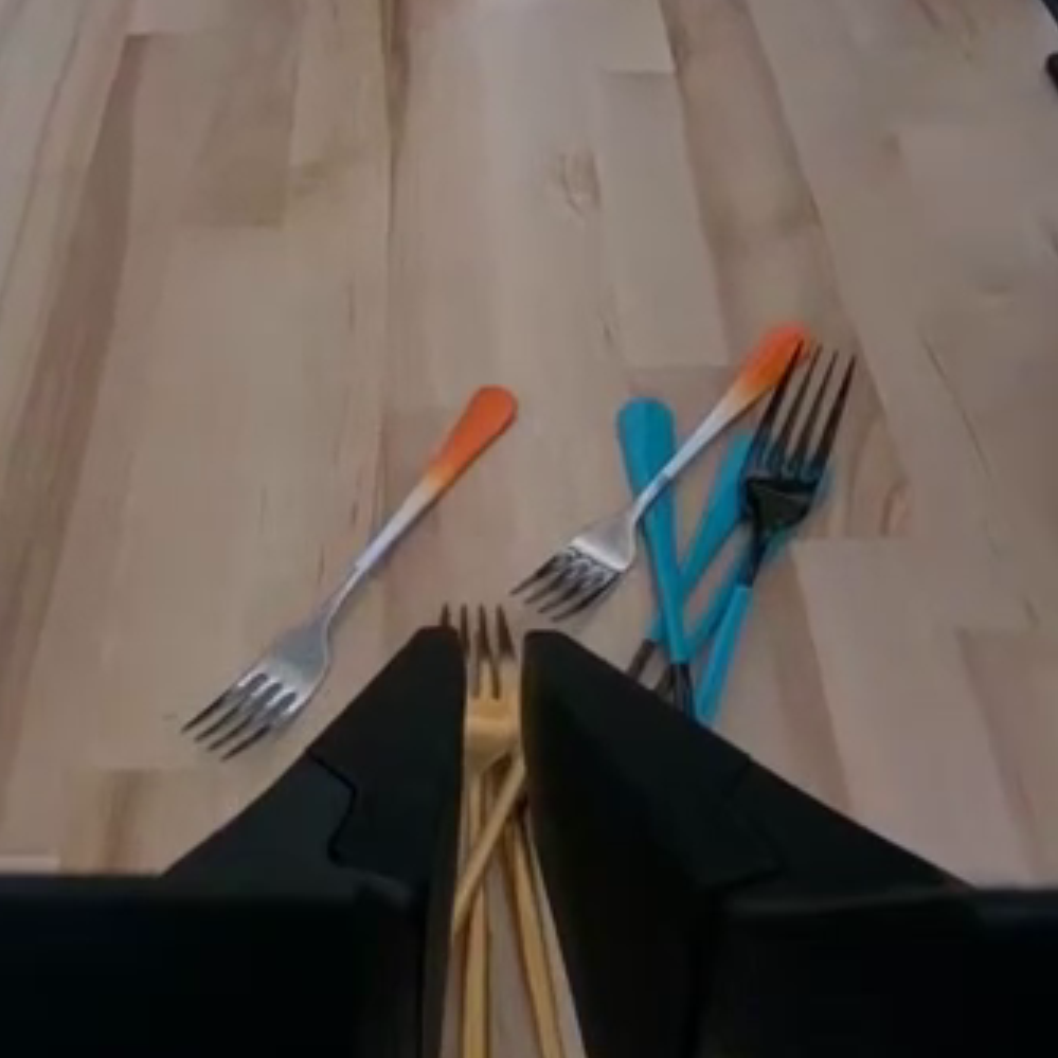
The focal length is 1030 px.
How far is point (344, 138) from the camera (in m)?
0.478
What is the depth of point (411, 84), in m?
0.500
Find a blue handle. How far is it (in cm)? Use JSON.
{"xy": [646, 433], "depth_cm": 37.4}
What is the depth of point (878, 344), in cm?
39.8
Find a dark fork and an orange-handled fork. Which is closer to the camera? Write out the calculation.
Dark fork: pixel (808, 401), depth ≈ 38.2 cm
Orange-handled fork: pixel (265, 700), depth ≈ 32.4 cm
Comparison: 32.4 < 38.2
Answer: orange-handled fork
